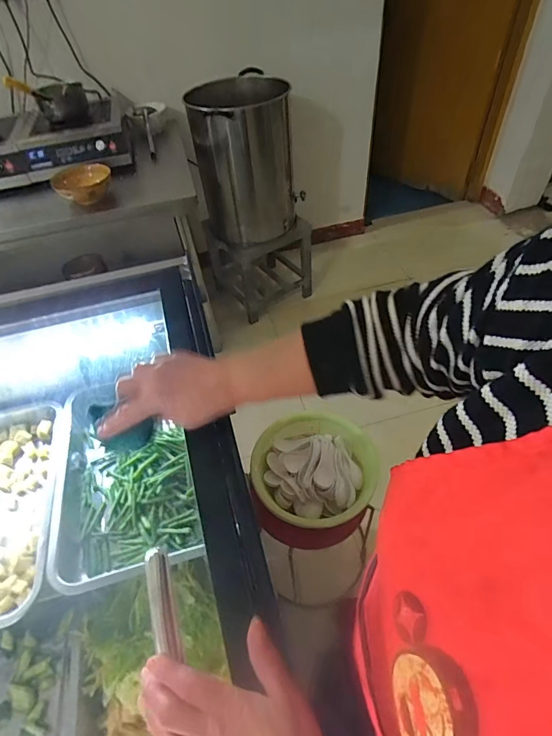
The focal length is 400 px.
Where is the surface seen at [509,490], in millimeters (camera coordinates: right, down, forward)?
(116, 61, 199)

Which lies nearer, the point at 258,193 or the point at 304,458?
the point at 304,458

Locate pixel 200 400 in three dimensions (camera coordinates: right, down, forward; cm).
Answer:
(-7.9, 3.4, 41.7)

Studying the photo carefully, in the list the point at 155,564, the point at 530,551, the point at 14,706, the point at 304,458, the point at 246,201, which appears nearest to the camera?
the point at 530,551

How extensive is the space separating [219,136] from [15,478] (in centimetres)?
124.4

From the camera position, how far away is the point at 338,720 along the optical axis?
0.74 m

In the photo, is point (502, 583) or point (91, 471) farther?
point (91, 471)

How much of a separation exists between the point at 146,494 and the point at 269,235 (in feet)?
4.64

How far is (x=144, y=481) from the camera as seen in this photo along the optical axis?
60.9 centimetres

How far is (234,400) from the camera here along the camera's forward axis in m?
0.42

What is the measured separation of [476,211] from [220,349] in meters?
1.85

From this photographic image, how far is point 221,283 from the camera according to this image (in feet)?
6.75

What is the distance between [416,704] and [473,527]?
0.10 m

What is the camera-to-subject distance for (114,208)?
1.27m

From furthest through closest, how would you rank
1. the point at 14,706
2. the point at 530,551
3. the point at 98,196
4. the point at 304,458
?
1. the point at 98,196
2. the point at 304,458
3. the point at 14,706
4. the point at 530,551

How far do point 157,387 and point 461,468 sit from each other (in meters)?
0.30

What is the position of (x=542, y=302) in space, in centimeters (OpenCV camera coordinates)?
(14.5, -3.6, 21.9)

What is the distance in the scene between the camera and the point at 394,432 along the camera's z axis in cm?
81.2

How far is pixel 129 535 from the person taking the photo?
57.6 centimetres

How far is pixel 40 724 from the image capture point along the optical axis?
1.669ft

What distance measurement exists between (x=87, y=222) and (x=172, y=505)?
1.07 metres

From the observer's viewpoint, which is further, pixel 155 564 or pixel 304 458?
pixel 304 458

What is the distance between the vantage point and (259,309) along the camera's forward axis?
78.98 inches
